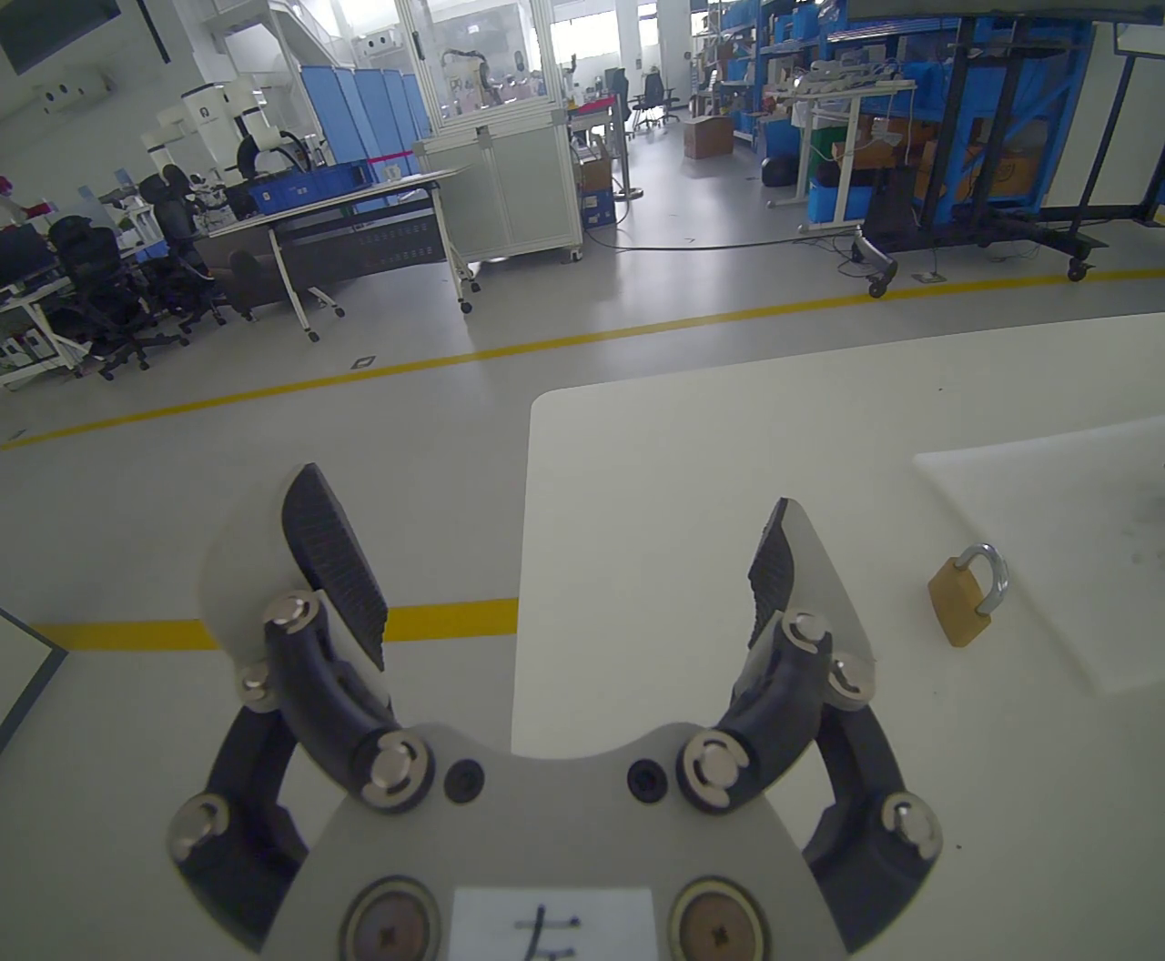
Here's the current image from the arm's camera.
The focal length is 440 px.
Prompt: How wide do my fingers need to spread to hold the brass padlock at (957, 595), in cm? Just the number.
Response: 3.7

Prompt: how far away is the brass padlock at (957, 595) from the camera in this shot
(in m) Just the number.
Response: 0.246

